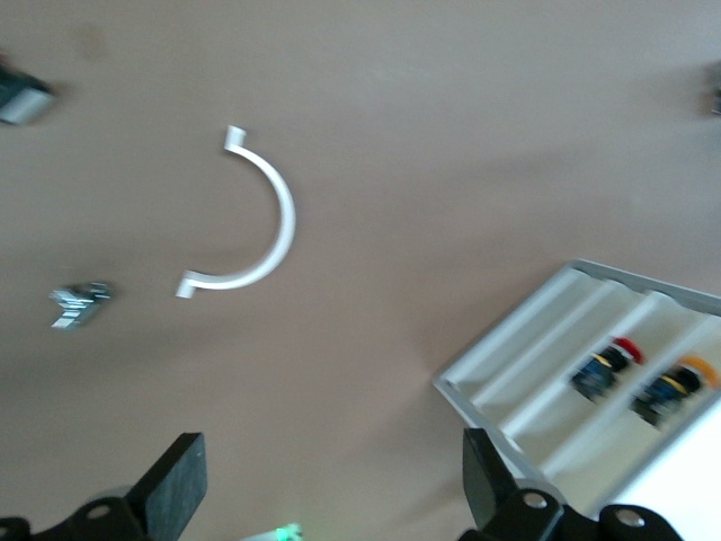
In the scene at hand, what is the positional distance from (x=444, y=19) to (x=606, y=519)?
0.545 m

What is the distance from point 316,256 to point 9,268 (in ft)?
1.065

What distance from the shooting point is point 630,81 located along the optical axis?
607 mm

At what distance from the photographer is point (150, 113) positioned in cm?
44.8

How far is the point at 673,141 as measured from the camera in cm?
66.0

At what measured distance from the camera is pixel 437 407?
2.219 feet

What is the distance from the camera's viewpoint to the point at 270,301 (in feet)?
1.792

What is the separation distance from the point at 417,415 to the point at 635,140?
524 mm

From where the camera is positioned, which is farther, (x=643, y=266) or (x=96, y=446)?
(x=643, y=266)

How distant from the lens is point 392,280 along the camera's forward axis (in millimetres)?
588

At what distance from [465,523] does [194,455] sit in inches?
30.70

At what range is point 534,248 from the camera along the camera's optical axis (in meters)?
0.642

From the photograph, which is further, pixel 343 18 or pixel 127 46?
pixel 343 18

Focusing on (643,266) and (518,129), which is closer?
(518,129)

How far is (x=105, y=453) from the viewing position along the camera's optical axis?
0.541 metres

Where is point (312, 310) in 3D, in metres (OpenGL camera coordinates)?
(-0.067, -0.045, -0.567)

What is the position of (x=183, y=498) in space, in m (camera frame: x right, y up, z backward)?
(-0.055, -0.068, -0.131)

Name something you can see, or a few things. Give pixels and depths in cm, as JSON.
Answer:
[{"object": "cabinet", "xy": [586, 372], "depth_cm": 50.1}]
